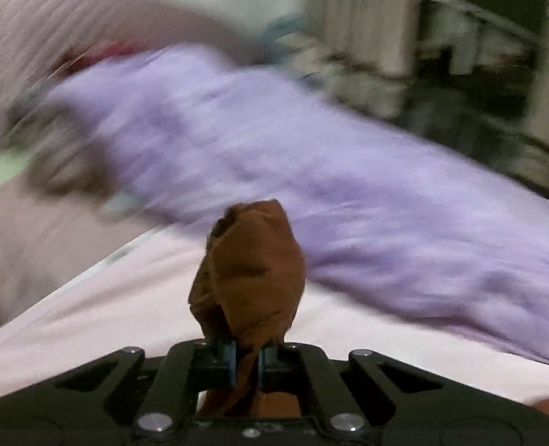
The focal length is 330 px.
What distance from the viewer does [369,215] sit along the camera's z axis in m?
0.52

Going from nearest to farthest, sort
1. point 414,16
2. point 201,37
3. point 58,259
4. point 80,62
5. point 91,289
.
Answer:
point 91,289 < point 58,259 < point 80,62 < point 201,37 < point 414,16

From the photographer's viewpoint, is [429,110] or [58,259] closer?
[58,259]

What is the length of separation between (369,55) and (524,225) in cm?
176.8

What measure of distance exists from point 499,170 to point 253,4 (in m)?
2.26

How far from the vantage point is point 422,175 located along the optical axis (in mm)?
699

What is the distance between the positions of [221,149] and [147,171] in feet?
0.49

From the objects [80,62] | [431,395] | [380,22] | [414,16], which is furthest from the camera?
[414,16]

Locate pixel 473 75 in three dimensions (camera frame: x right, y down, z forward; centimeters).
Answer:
(190.2, -142.8, 245.7)

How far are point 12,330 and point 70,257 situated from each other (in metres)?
0.16

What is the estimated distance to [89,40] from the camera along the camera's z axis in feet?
2.55

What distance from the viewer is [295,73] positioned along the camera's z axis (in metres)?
2.09

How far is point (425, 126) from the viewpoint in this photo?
287.6 cm

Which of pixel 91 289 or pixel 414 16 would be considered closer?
pixel 91 289

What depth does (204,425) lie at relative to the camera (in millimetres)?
55

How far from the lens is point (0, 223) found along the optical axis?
43.0cm

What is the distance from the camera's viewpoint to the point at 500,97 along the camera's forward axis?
2.43 m

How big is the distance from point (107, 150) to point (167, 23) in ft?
3.19

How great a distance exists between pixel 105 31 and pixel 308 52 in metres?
1.55

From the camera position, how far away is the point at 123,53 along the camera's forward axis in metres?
0.72

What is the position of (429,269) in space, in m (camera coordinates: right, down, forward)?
(0.224, 0.063, 0.432)

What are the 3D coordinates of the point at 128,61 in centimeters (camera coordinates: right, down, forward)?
(-33.6, -38.8, 64.8)

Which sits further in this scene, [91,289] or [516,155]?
[516,155]
